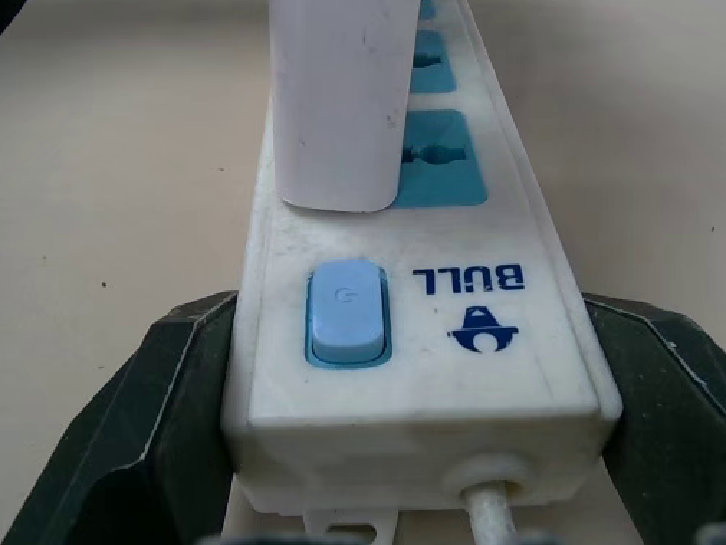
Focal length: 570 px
Query: What is the depth value of the surface at (68, 302) in meters? A rough figure will do.
Result: 0.14 m
Query: How far is the surface at (651, 542) located from the power strip at (414, 399) in meters? A rough figure will do.
Result: 0.03 m
Query: Kindly provide the distance between the surface at (413, 239) and the surface at (370, 22). [meters] A rough figure will do.
Result: 0.04 m
